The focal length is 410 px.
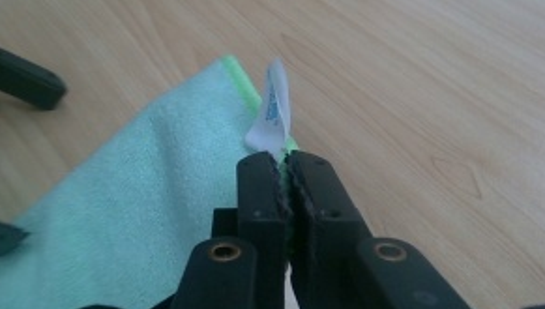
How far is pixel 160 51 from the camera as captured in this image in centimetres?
26.3

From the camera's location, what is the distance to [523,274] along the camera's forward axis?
197 mm

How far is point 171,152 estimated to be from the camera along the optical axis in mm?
220

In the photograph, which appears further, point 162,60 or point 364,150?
point 162,60

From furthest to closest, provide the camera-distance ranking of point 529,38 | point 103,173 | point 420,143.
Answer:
point 529,38
point 420,143
point 103,173

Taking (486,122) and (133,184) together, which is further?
(486,122)

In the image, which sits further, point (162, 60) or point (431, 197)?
point (162, 60)

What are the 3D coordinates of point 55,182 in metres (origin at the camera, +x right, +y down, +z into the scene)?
(-0.115, 0.015, 0.206)

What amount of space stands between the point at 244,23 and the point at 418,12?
125mm

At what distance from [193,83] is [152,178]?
0.07 metres

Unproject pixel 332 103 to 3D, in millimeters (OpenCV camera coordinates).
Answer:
(35, -30, 247)

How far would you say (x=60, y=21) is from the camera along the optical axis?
275 millimetres

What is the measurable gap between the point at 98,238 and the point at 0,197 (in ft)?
0.20

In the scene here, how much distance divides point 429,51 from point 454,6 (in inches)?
2.17

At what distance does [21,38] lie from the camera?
264 mm

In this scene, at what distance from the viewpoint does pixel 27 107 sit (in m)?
0.23

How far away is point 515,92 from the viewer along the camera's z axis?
0.26 meters

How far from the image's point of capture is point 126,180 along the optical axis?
8.26 inches

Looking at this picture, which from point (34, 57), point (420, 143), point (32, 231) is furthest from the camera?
point (34, 57)

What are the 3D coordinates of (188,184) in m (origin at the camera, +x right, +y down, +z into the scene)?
(-0.045, 0.016, 0.211)

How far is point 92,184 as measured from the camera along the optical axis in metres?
0.21

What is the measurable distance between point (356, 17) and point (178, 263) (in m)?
0.21

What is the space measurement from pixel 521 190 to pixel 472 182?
0.03 meters
